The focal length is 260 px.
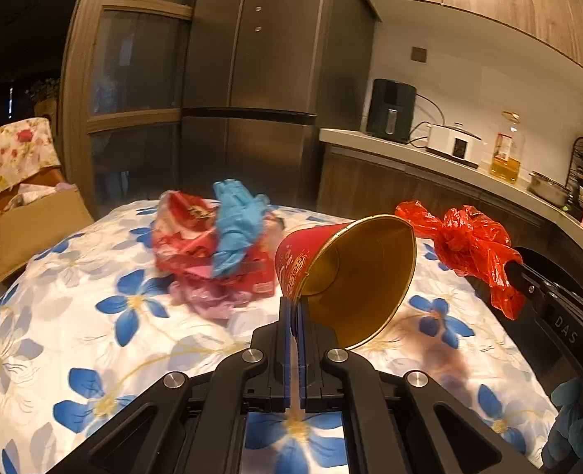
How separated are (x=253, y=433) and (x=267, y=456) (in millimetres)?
21

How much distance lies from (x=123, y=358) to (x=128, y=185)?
1.191m

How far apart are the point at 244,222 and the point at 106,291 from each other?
0.181m

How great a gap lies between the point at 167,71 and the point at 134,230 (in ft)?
3.717

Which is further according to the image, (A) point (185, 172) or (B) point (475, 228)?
(A) point (185, 172)

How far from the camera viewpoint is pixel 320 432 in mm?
152

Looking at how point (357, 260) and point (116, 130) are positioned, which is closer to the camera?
point (357, 260)

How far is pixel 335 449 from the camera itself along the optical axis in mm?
140

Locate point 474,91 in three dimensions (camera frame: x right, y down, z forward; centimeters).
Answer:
(97.2, -79.1, 93.7)

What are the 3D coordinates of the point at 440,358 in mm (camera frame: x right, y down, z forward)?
(159, 129, 215)

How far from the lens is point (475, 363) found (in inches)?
8.05

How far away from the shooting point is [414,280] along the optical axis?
343 millimetres

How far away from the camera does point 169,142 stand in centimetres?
119.0

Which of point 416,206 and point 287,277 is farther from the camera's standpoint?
point 416,206

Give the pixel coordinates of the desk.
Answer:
(47, 317)

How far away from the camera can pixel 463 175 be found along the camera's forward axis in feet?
2.321

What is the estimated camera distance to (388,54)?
109.7 cm

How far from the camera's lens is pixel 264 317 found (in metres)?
0.254
